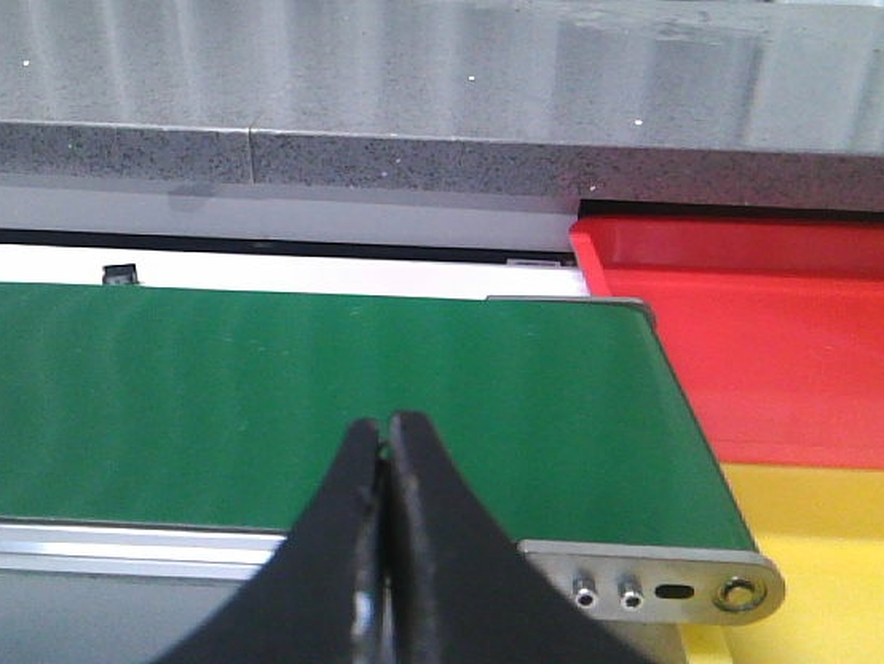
Before grasping, the arm should get the yellow tray at [820, 537] into the image centre. Should the camera yaw right or left?
Right
Suppose a robot must pull the yellow tray at [820, 537], not push it, so it ends up further off-centre in the image. Which side of the yellow tray at [820, 537] should the gripper hold, right or left?
Right
